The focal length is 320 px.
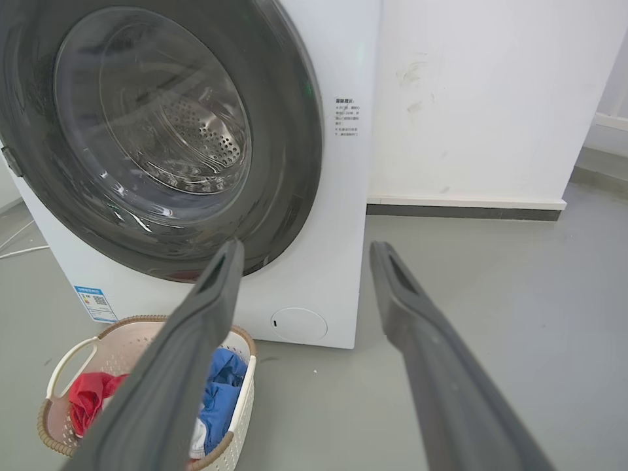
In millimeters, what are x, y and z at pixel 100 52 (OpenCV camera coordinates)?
(-291, -251, 417)

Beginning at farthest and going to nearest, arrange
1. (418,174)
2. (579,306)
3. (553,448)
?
1. (418,174)
2. (579,306)
3. (553,448)

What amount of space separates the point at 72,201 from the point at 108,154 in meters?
0.096

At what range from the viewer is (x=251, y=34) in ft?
1.064

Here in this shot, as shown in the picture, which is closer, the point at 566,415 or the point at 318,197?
the point at 318,197

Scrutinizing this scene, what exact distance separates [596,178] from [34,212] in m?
1.868

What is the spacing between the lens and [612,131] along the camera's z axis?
4.356 ft

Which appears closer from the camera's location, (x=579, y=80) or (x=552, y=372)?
(x=552, y=372)

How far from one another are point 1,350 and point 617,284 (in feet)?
5.120

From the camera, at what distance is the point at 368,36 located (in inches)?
13.98

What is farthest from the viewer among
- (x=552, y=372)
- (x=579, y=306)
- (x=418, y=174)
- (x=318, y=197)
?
(x=418, y=174)

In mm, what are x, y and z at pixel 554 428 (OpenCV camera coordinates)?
(426, 344, 574)

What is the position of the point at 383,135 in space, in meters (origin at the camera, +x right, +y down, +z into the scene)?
(0.212, -0.308, 1.000)

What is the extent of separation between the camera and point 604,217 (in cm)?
112.5

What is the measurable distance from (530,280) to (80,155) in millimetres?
1060

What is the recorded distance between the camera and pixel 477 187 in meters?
1.068

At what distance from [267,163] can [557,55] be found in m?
0.913

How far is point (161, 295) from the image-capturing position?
645 millimetres

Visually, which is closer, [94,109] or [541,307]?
[94,109]

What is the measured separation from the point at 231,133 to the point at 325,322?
391 mm

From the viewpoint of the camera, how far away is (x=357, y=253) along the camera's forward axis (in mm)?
528

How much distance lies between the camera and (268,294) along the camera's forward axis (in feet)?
1.992

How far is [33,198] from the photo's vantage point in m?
0.540
